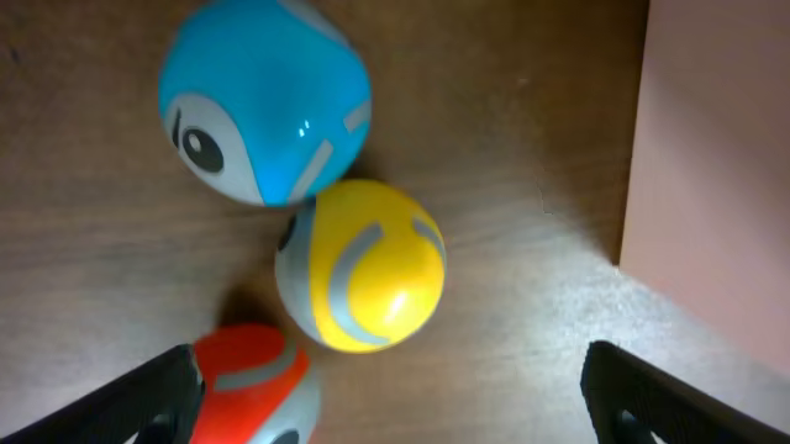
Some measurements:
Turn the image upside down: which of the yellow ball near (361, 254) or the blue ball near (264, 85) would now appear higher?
The yellow ball
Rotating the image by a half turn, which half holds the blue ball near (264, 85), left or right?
Right
